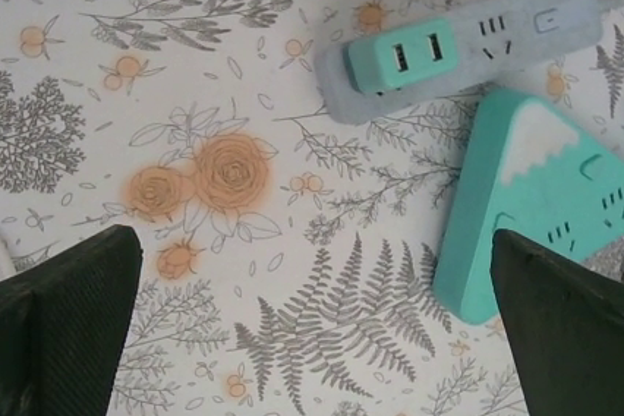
Operator: gap between jaw tips and the teal plug @ 403,56? In centimetres, please. Leave out the unit.
Robot: 13.9
Operator: What distance is the floral table cover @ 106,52 from the robot's fingertips? In centimetres, please. Leave out the unit.
Robot: 19.8
